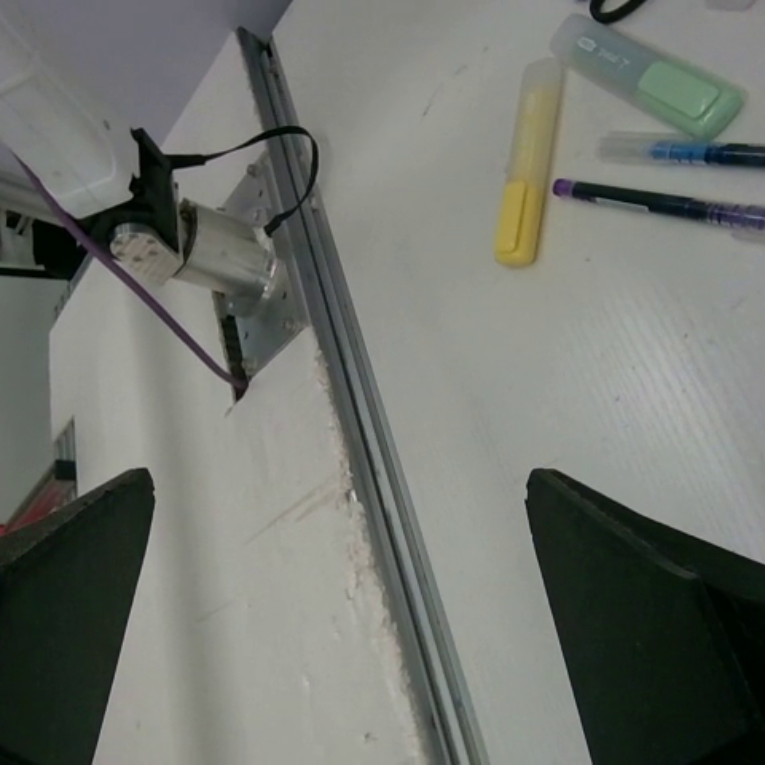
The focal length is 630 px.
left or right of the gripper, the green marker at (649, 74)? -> Right
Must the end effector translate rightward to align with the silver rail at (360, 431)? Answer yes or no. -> Yes
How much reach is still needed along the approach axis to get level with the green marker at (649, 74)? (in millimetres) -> Approx. 226 millimetres
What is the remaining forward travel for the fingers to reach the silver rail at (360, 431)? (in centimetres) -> Approx. 18.8 centimetres
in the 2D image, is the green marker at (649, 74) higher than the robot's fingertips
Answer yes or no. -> Yes
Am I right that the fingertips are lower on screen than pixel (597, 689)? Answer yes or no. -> No
